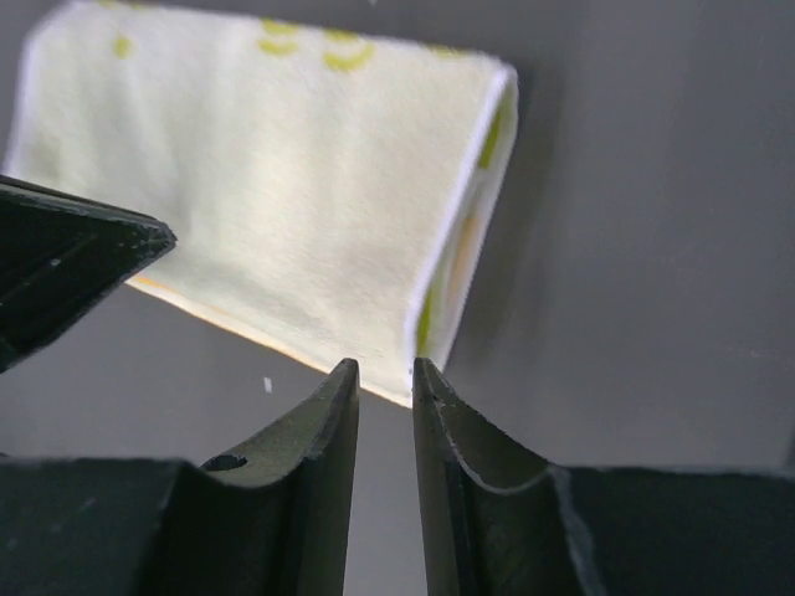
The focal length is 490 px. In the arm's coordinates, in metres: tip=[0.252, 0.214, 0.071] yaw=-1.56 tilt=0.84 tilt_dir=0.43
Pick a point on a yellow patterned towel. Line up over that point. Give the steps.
Yellow patterned towel: pixel (321, 168)
Going straight down, the gripper lands at: (433, 342)
Gap right in the image ≈ -0.049 m
Gap up in the image ≈ 0.068 m
Image right, in the arm's axes = (cos(yaw), sin(yaw)) = (cos(-1.56), sin(-1.56)) = (0.011, -1.000)
Image up, in the arm's axes = (-sin(yaw), cos(yaw)) = (1.000, 0.011)
Move = gap right × image right + gap up × image up = -0.049 × (0.011, -1.000) + 0.068 × (1.000, 0.011) = (0.067, 0.050) m
Target = tip + move = (0.252, 0.214) + (0.067, 0.050) = (0.319, 0.264) m
Distance to move = √(0.067² + 0.050²) = 0.084 m
Already lined up (within 0.02 m)? 0.084 ≥ 0.02, so no
